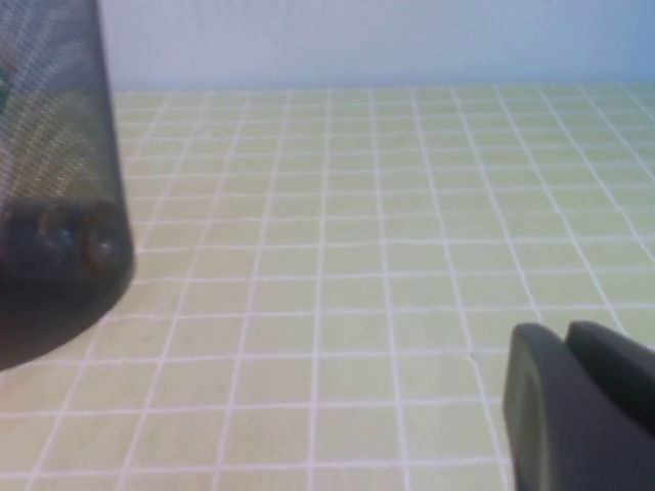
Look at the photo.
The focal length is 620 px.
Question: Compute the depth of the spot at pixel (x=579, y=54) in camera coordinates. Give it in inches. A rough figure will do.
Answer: 28 inches

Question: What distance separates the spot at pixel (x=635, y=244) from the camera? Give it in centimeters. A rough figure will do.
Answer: 47 centimeters

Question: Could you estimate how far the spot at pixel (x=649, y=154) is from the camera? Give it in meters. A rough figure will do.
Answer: 0.59 meters

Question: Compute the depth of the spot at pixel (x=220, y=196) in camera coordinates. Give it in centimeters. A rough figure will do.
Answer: 57 centimeters

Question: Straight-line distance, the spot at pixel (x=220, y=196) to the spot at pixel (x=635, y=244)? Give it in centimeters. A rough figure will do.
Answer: 35 centimeters

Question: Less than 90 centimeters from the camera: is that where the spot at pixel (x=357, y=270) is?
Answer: yes

